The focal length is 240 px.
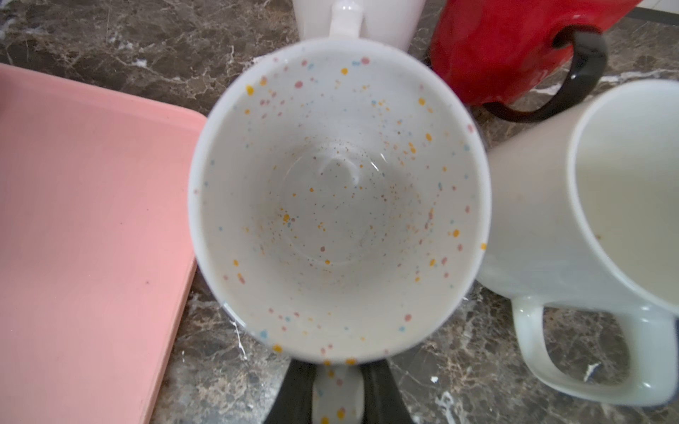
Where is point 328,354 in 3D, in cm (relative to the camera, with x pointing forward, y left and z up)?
(6.8, 0.3, -3.9)

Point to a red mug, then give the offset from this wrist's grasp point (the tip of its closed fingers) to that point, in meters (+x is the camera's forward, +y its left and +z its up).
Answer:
(496, 48), offset (0.038, -0.089, 0.135)

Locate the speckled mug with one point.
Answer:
(338, 198)

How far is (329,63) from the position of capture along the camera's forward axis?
2.89 inches

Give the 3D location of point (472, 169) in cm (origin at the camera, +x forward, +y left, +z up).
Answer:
(7.2, -4.1, 1.1)

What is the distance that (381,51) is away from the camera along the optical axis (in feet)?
0.230

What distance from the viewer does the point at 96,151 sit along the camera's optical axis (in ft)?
0.561

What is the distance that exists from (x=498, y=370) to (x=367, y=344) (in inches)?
5.48

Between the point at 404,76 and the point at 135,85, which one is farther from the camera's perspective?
the point at 135,85

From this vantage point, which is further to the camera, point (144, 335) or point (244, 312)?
point (144, 335)

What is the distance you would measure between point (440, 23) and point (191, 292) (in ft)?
0.785

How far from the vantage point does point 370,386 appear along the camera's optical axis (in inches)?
2.49

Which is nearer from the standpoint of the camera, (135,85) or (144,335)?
(144,335)

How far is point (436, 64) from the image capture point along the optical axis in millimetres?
178

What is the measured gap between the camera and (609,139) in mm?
108

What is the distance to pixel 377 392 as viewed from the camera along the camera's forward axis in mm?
61

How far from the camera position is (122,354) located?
150 millimetres

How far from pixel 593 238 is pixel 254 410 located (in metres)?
0.189

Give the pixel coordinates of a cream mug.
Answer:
(605,205)

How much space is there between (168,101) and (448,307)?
0.732 feet
